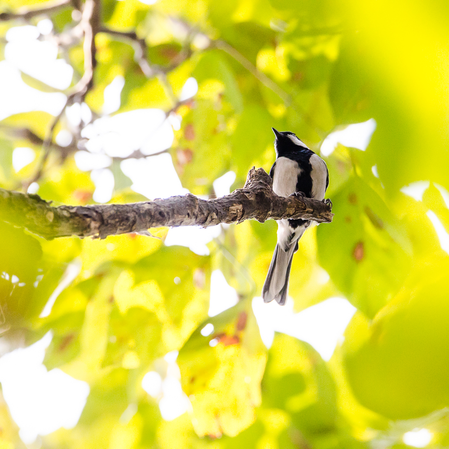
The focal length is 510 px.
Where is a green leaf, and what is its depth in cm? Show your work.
Position in the image: (364, 248)
Edges: (349, 179), (376, 311)
Size in the image = √((376 − 349)² + (311 − 179)²) = 135 px
True size ≈ 11.0 cm
Depth = focal length × true size ÷ size in the image = 510 × 11.0 ÷ 135 = 41.6 cm
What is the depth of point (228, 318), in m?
0.480
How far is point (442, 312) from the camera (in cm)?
28.1
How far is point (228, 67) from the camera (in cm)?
47.9
